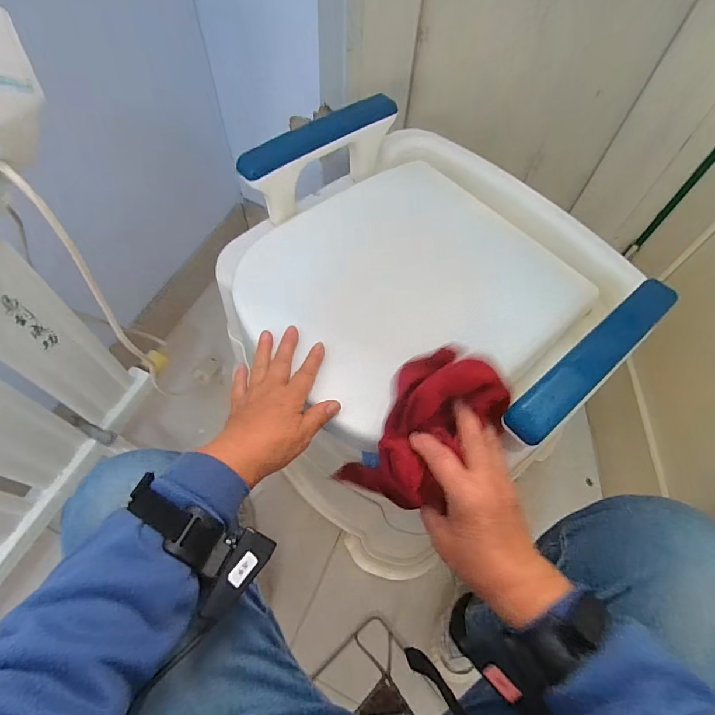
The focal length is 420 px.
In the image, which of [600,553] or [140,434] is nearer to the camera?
[600,553]

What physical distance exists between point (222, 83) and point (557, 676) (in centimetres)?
98.5

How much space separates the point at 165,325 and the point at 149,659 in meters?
0.813

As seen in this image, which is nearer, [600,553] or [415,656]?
[600,553]

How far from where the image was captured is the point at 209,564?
12.80 inches

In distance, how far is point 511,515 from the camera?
1.113 feet

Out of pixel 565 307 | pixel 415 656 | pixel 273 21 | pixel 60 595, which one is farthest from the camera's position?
pixel 273 21

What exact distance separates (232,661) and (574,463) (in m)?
0.763

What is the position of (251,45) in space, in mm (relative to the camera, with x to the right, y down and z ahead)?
(-183, -541, 731)

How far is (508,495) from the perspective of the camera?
0.351 metres

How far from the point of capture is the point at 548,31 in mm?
622

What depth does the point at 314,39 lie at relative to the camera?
67.6 cm

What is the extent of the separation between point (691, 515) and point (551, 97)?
0.644 meters

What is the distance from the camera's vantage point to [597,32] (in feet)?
1.959

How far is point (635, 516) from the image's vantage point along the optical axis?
0.413m

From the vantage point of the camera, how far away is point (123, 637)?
0.260 m

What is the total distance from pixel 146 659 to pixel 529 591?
0.883ft

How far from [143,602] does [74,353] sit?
431 mm

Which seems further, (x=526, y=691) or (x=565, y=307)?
(x=565, y=307)

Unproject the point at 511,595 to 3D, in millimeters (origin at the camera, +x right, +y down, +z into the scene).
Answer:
(117, 181, 322)

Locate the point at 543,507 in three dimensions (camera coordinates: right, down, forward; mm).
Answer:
(378, 305, 857)

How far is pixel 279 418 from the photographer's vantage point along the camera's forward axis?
0.395 meters

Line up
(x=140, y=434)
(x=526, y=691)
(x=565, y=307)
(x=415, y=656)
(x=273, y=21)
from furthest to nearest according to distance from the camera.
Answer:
(x=140, y=434) > (x=273, y=21) > (x=565, y=307) > (x=415, y=656) > (x=526, y=691)
